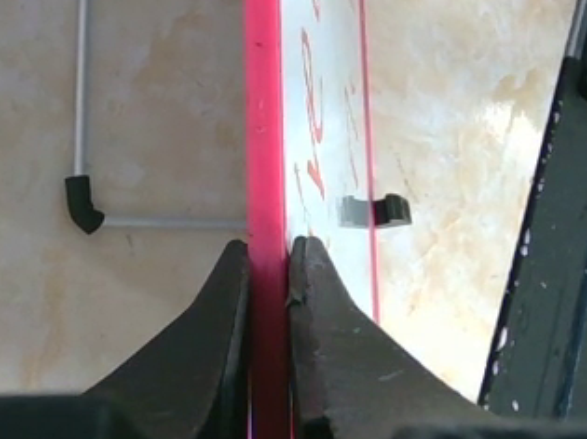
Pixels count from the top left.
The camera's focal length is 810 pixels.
Question: The spot at pixel [448, 255] nearer to the lens than the spot at pixel [192, 8]? Reply YES or NO.
Answer: NO

Question: The spot at pixel [574, 345] nearer to the lens than the spot at pixel [2, 190]? Reply YES or NO.
Answer: NO

Question: The spot at pixel [559, 393] nearer to the lens than the spot at pixel [23, 361]? Reply YES or NO.
Answer: NO

Question: How far apart, point to point, are the spot at pixel [192, 8] and the spot at pixel [559, 393]? A rough figure will do. Spell it out.
Answer: Three hundred twenty-four millimetres

